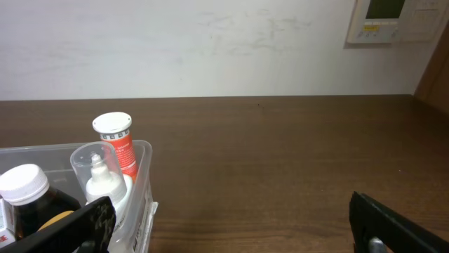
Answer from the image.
If the gripper moves 50 millimetres in the direction it points, is it still short of the dark bottle, or not?
A: Yes B: No
A: Yes

tcp to the container at <130, 241> along the approach axis, how far
A: 53 millimetres B: 103 millimetres
A: 53 millimetres

How far do you have to raise or lower the gripper, in its own frame, to point straight at the container at <130, 241>?
A: up 87 millimetres B: down 87 millimetres
B: down 87 millimetres

Give me the side offset to the container at <130, 241>, measured from the fingertips.
A: right 74 millimetres B: left 74 millimetres
B: left 74 millimetres

Do I correct left or right to get aligned with the dark bottle?
A: left B: right
A: left

